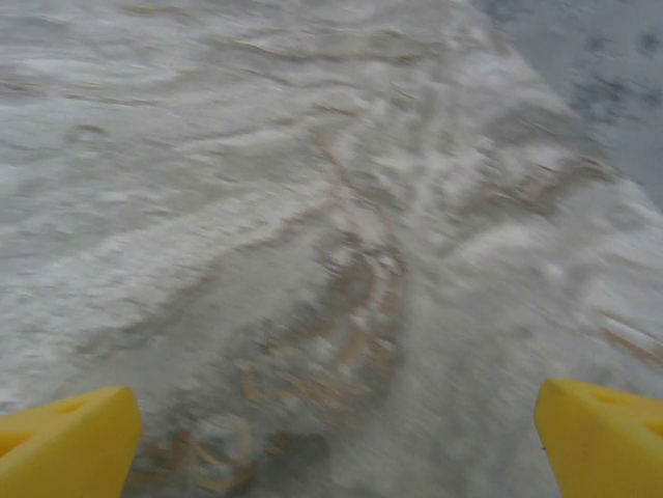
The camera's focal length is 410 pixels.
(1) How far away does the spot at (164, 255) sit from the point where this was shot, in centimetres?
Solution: The depth is 15 centimetres.
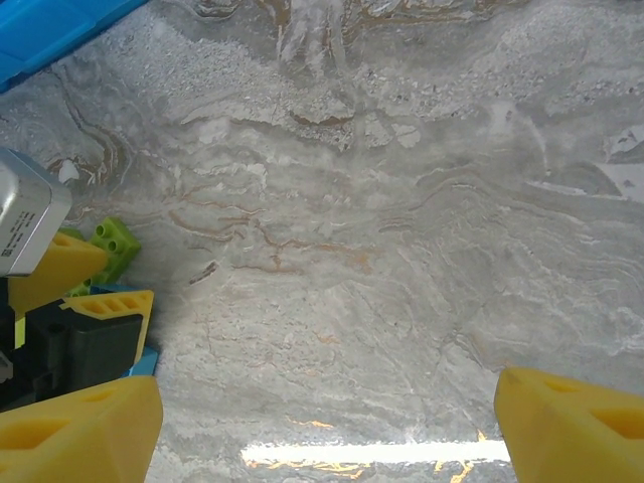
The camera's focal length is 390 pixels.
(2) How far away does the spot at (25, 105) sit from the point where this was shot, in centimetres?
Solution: The depth is 32 centimetres.
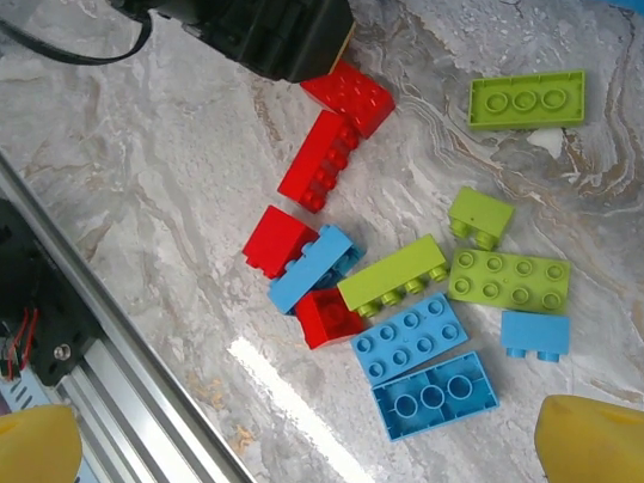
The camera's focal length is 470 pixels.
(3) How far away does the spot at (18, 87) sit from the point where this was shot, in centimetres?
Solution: The depth is 49 centimetres.
